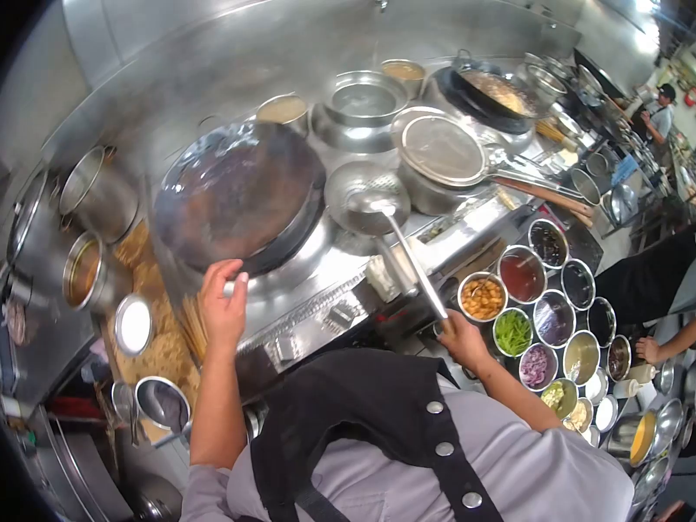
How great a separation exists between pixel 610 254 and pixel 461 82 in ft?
7.036

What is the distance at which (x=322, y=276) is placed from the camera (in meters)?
0.738

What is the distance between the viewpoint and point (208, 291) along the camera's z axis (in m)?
0.343

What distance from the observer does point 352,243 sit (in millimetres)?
763

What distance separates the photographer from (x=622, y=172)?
1066 mm

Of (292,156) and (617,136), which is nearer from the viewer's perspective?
(292,156)

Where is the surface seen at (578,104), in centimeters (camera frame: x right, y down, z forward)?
(140.2, -98.9, 97.7)

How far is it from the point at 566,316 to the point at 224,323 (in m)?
0.792

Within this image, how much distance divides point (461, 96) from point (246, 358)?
114.9cm

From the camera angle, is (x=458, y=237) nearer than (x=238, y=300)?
No

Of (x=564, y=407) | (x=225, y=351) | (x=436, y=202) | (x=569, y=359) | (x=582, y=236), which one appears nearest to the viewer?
(x=225, y=351)

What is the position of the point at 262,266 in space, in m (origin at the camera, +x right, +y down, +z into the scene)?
(-0.202, 0.013, 0.615)

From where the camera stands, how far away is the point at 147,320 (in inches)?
21.39

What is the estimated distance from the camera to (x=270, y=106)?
0.831 m

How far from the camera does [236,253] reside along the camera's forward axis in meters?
0.557

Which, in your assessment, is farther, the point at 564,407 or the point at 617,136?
the point at 617,136

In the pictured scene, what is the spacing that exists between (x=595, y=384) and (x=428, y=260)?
73.4 centimetres

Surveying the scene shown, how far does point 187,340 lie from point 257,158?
51.6 centimetres

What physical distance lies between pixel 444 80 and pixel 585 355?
113.6cm

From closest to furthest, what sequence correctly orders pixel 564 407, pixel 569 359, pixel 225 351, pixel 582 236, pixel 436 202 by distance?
1. pixel 225 351
2. pixel 564 407
3. pixel 569 359
4. pixel 436 202
5. pixel 582 236

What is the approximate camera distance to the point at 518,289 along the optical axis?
647mm

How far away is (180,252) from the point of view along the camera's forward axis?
0.557m

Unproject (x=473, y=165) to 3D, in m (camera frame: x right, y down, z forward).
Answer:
(0.348, -0.271, 0.662)
